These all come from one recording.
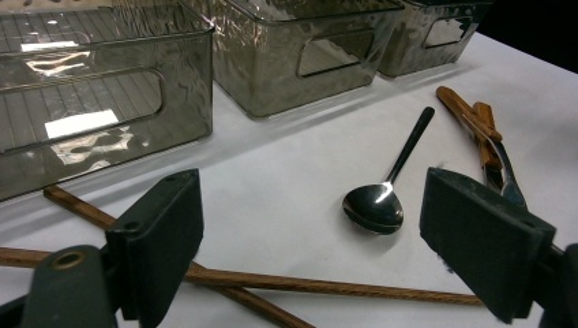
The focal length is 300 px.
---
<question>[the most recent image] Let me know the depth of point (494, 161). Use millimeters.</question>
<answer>228 mm</answer>
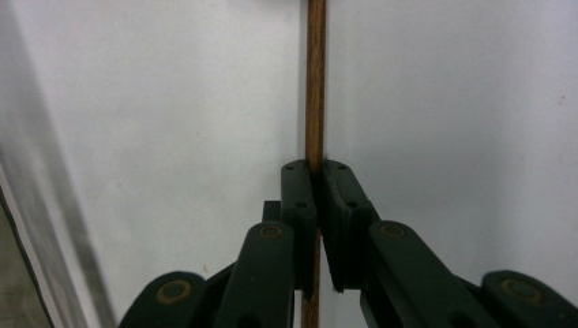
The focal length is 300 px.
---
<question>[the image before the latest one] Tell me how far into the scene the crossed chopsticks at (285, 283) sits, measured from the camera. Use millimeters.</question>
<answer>139 mm</answer>
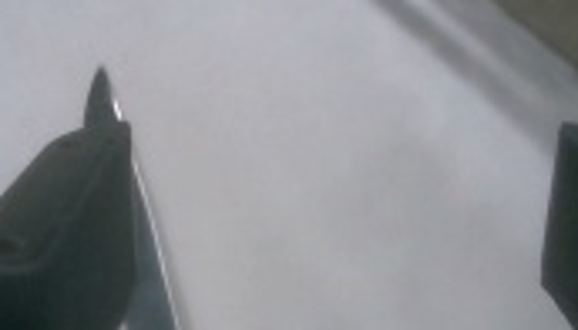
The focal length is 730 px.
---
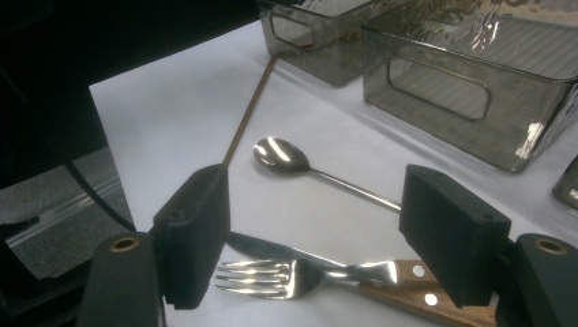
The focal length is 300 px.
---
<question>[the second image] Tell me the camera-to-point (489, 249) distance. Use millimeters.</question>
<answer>113 mm</answer>
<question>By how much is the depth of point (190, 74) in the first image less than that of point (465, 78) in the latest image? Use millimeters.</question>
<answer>28 mm</answer>
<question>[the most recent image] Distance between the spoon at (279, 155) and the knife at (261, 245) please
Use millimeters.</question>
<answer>81 mm</answer>
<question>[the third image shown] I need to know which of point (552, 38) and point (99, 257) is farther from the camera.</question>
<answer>point (552, 38)</answer>
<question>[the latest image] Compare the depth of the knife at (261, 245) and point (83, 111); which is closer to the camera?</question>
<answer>the knife at (261, 245)</answer>
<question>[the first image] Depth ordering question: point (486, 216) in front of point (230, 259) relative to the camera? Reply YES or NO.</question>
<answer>YES</answer>
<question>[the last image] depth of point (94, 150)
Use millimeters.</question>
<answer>1290 mm</answer>
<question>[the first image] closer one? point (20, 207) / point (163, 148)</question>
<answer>point (20, 207)</answer>
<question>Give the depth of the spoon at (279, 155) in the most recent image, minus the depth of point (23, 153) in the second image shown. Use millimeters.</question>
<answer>146 mm</answer>
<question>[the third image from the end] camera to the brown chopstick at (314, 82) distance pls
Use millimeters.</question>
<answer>97 mm</answer>
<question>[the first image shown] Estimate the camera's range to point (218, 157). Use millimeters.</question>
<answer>200 mm</answer>
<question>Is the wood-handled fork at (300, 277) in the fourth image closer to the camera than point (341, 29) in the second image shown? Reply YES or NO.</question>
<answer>NO</answer>
